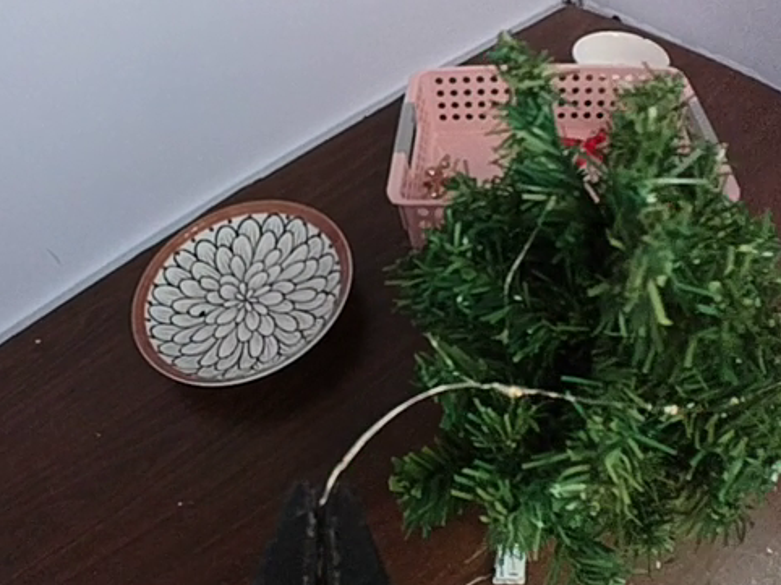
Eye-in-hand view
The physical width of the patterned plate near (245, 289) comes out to 8.0 inches.
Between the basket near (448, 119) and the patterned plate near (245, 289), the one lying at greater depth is the basket.
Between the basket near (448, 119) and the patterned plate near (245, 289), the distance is 11.5 inches.
